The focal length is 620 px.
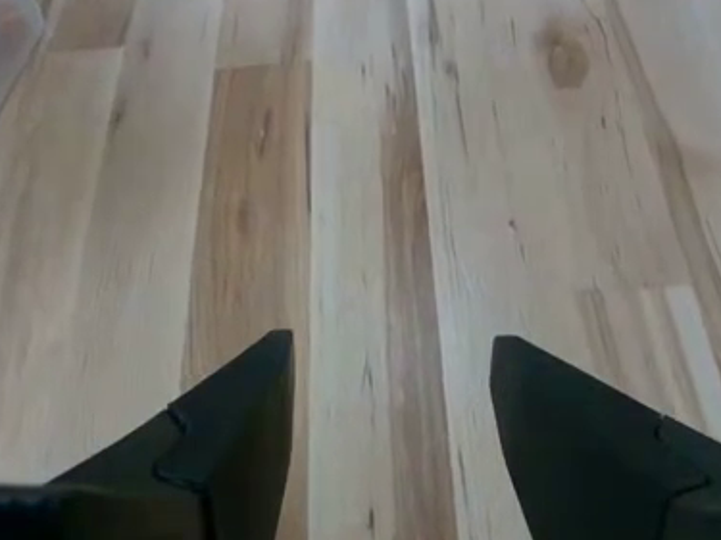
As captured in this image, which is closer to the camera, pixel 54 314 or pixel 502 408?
pixel 502 408

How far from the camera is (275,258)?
0.228 m

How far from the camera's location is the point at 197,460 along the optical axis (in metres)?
0.064

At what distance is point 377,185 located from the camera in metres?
0.241

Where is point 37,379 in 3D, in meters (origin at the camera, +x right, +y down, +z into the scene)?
(-0.111, 0.038, 0.209)

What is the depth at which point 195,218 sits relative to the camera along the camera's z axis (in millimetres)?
238

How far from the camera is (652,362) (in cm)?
20.3

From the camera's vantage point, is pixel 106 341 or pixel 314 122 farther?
pixel 314 122

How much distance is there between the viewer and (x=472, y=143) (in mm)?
249

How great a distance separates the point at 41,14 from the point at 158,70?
0.076 m

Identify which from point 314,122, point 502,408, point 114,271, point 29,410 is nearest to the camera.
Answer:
point 502,408

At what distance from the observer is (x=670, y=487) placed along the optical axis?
6.1cm

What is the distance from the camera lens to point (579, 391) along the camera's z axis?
8.4cm

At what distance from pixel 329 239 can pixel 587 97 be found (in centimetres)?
12.3

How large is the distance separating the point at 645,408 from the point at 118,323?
18.5 centimetres

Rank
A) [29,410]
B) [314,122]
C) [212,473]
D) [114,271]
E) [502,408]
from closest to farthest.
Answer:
[212,473]
[502,408]
[29,410]
[114,271]
[314,122]

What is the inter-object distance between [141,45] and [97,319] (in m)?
0.139

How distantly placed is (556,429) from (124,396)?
6.39 inches

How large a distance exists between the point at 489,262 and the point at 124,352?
132 millimetres

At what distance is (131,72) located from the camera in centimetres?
27.7

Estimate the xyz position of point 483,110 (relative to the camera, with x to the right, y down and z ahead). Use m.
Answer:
(0.050, -0.066, 0.256)

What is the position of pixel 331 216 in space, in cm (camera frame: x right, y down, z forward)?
(-1.1, -2.0, 23.5)
